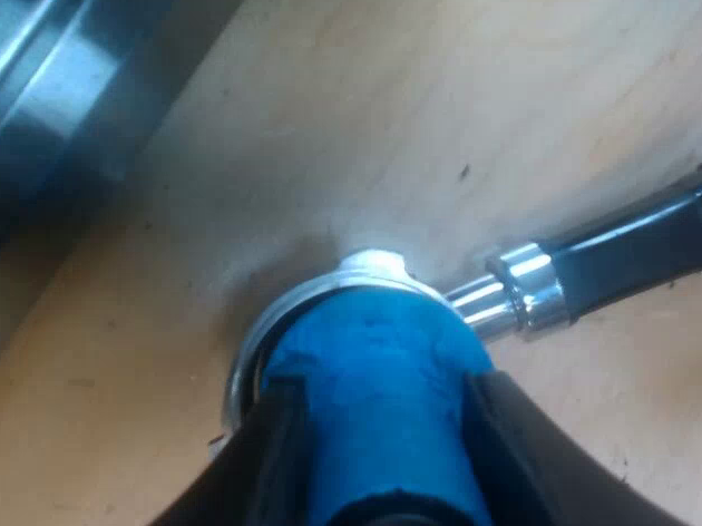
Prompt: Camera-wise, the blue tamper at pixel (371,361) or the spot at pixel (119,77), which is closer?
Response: Closer: the blue tamper at pixel (371,361)

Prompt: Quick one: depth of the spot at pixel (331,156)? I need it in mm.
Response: Depth: 186mm.

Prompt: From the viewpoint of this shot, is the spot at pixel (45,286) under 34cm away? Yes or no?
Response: yes

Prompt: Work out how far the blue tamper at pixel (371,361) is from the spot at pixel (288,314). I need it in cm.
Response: About 3.4cm.

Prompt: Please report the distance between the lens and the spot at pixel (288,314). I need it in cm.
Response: Close to 13.9cm.

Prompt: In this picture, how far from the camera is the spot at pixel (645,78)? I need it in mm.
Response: Close to 204mm.

